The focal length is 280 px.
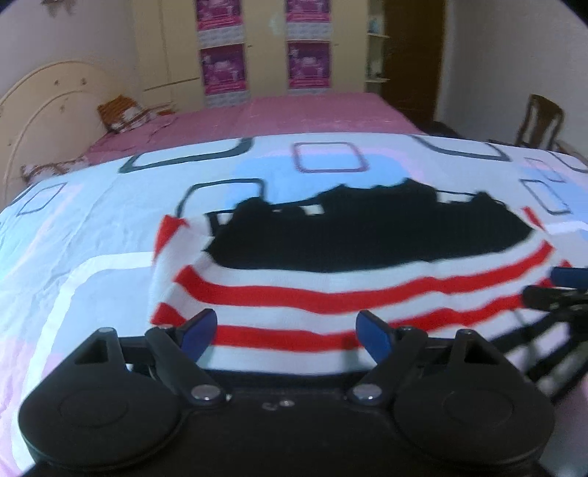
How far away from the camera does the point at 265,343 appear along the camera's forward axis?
0.553ft

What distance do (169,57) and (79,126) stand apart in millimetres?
1202

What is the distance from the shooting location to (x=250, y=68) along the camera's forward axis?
1996 mm

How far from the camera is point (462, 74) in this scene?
217.2cm

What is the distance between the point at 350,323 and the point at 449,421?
13.3cm

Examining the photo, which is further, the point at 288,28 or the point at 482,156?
the point at 288,28

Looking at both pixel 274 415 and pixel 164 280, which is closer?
pixel 274 415

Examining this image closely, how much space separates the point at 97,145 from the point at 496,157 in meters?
1.83

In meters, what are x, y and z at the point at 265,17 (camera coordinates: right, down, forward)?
(-0.193, -1.952, 1.680)

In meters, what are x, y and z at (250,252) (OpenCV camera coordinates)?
(-0.032, 0.003, 0.227)

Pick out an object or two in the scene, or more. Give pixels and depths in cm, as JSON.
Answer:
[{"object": "patterned sheet", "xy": [92, 239], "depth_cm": 27.7}, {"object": "striped garment", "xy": [330, 293], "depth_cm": 19.5}]

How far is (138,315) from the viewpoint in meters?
0.20

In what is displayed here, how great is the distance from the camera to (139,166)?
1.388 ft

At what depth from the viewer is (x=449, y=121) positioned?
2719mm

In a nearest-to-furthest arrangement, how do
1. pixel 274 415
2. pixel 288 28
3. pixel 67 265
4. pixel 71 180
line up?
pixel 274 415 < pixel 67 265 < pixel 71 180 < pixel 288 28

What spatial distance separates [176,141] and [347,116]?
3.046ft

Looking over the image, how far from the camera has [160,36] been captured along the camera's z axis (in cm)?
162.0

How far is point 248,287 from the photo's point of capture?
20.3cm
